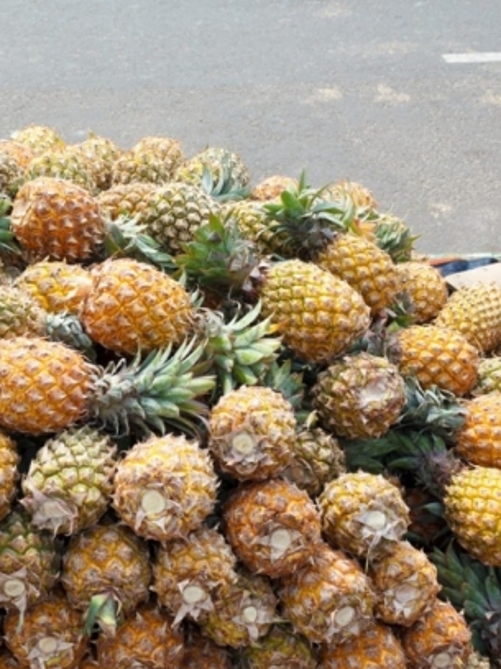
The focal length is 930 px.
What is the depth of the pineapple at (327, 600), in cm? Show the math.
Opposite edges: (295, 572), (358, 634)
Physical span ≈ 23.9 cm
Span in pixels = √((358 - 295)² + (634 - 572)²) = 88 px
Depth = focal length · physical span / span in pixels = 930 · 23.9 / 88 = 252.6 cm
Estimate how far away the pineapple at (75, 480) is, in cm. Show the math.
Opposite edges: (70, 427), (70, 535)
Physical span ≈ 27.4 cm
Span in pixels = 535 - 427 = 108 px
Depth = focal length · physical span / span in pixels = 930 · 27.4 / 108 = 235.9 cm
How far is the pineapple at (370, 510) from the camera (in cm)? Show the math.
Opposite edges: (320, 515), (409, 515)
Physical span ≈ 24.6 cm
Span in pixels = 409 - 320 = 89 px
Depth = focal length · physical span / span in pixels = 930 · 24.6 / 89 = 257.1 cm
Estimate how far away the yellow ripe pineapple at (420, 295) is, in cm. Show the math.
Opposite edges: (406, 261), (431, 321)
Physical span ≈ 24.4 cm
Span in pixels = √((431 - 406)² + (321 - 261)²) = 65 px
Depth = focal length · physical span / span in pixels = 930 · 24.4 / 65 = 349.1 cm
